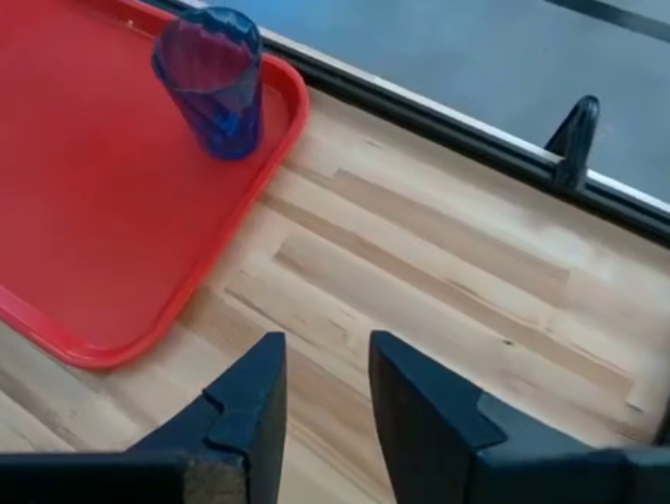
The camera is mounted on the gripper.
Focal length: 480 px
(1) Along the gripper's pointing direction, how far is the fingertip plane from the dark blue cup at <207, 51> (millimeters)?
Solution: roughly 370 mm
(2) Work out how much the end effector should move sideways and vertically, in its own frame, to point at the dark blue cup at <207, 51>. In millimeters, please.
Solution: 82 mm to the left, then 86 mm up
